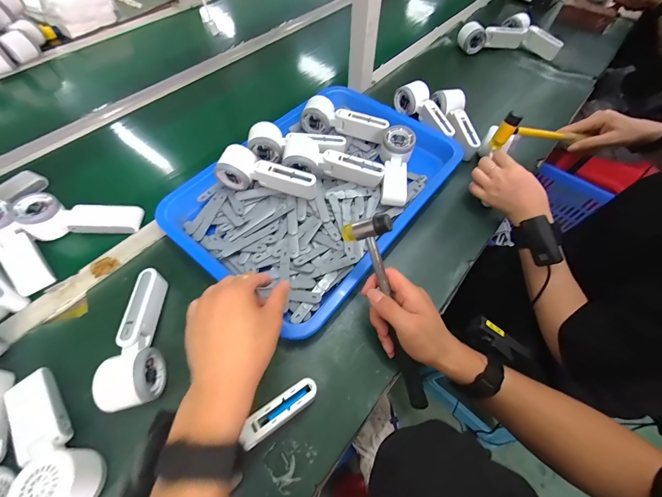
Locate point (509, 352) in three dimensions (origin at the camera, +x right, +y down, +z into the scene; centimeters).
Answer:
(22.1, 12.8, 36.3)

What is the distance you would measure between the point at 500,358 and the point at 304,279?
271 mm

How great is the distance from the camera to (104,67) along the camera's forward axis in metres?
0.90

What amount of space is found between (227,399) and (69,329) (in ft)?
1.09

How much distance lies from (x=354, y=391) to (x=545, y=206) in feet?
1.26

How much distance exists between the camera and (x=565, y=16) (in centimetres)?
89.2

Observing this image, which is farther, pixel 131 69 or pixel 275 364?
pixel 131 69

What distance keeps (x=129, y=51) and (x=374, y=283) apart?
3.624 feet

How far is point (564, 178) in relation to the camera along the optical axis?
1064mm

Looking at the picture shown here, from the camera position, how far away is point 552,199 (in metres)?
1.18

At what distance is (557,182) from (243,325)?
4.211ft

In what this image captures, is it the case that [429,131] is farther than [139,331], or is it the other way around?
[429,131]

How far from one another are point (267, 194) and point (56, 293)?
0.34 m

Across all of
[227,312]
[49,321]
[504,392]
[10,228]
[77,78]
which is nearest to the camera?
[227,312]

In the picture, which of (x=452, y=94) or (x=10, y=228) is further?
(x=452, y=94)

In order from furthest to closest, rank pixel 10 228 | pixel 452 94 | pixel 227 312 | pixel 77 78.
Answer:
pixel 77 78 > pixel 452 94 > pixel 10 228 > pixel 227 312

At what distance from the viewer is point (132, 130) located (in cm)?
78.1

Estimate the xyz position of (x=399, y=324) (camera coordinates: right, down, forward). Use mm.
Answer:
(77, 86, 332)

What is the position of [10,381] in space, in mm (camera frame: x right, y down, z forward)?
(-398, 164, 363)

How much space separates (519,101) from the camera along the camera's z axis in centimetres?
81.2

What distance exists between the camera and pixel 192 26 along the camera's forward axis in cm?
97.8

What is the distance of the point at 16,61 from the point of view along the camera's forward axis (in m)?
0.74

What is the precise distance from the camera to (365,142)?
584mm
